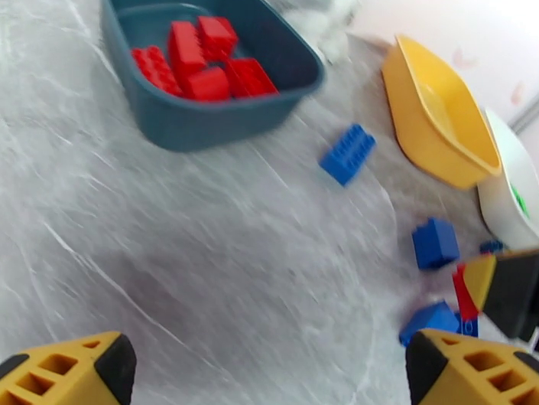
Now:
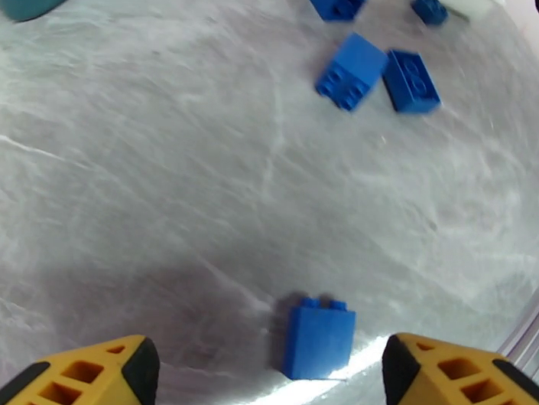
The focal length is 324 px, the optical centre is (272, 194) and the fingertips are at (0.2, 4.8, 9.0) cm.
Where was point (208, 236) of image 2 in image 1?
out of view
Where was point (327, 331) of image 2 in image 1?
out of view
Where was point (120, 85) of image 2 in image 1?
[255, 296]
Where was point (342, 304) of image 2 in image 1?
out of view
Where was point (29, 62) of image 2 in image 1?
[160, 211]
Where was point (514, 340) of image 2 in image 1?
out of view
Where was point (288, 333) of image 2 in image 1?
out of view
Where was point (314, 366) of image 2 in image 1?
out of view
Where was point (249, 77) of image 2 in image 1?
[358, 321]
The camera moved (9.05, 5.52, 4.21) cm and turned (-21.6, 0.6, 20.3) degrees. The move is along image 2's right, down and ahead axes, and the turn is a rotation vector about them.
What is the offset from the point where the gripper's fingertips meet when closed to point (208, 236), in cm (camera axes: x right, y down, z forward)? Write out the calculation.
Same point in image 1: out of view, so can't triangulate
Estimated depth ≈ 16.3 cm
Right of the camera = (x - centre x) · depth / focal length = (208 - 272) · 16.3 / 324 = -3.2 cm
Down from the camera = (y - centre y) · depth / focal length = (236 - 194) · 16.3 / 324 = 2.1 cm
Offset = (right, down, depth) - fingertips = (-3.2, 2.1, 16.3) - (0.2, 4.8, 9.0) = (-3.4, -2.7, 7.3) cm
Would closing now pinch that exact spot? no
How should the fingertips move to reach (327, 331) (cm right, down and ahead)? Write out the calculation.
Same point in image 1: out of view, so can't triangulate
Estimated depth ≈ 14.8 cm
Right of the camera ≈ 2.7 cm
Down from the camera ≈ 6.7 cm
Offset = (right, down, depth) - fingertips = (2.7, 6.7, 14.8) - (0.2, 4.8, 9.0) = (2.5, 1.9, 5.8) cm
Would closing now pinch that exact spot? no
